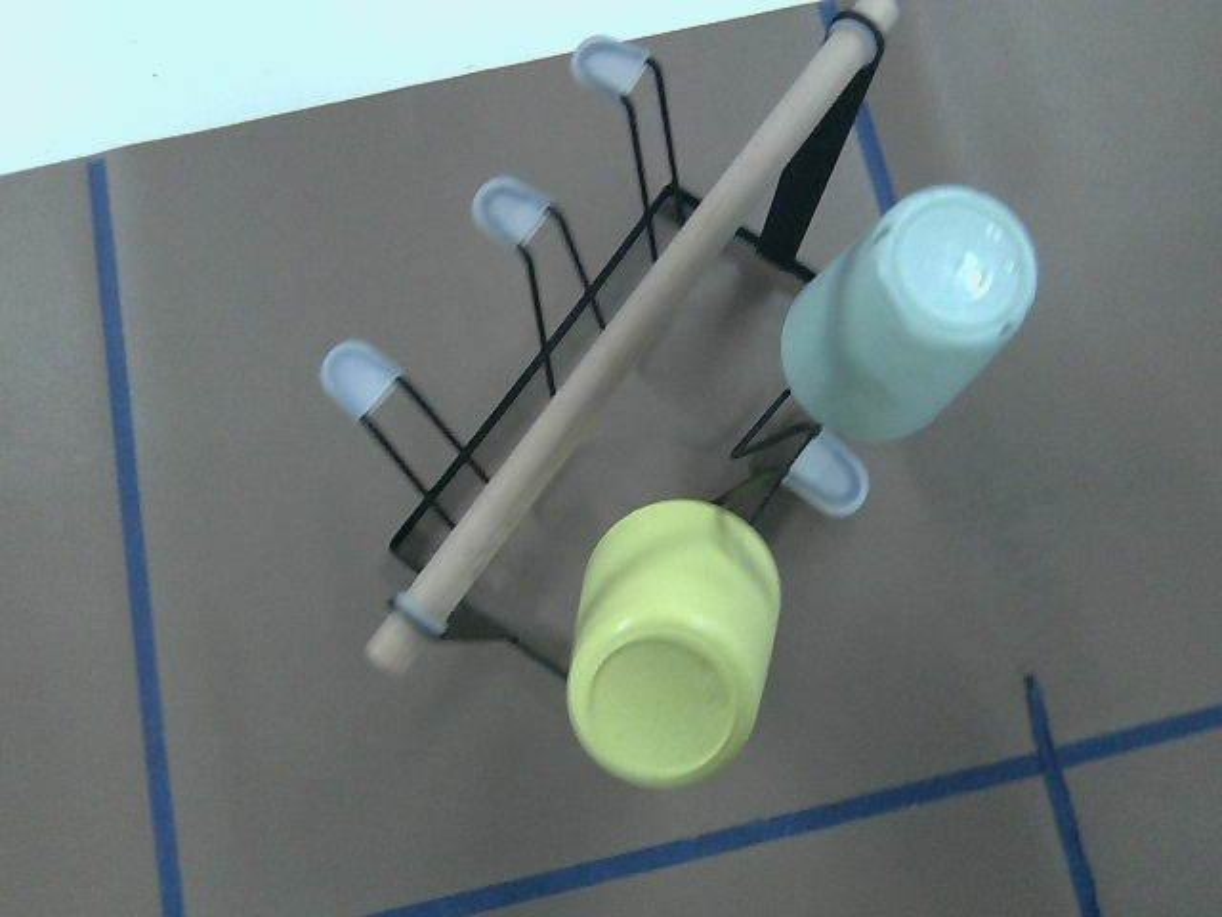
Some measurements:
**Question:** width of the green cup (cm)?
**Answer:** 5.5 centimetres.

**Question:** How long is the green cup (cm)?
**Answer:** 8.8 centimetres.

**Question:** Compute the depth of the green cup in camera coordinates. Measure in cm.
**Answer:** 26.2 centimetres.

